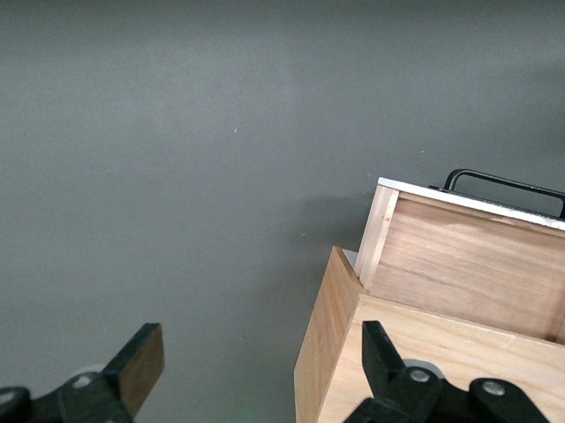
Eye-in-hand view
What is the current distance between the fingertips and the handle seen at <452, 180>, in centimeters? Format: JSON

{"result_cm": 34.4}

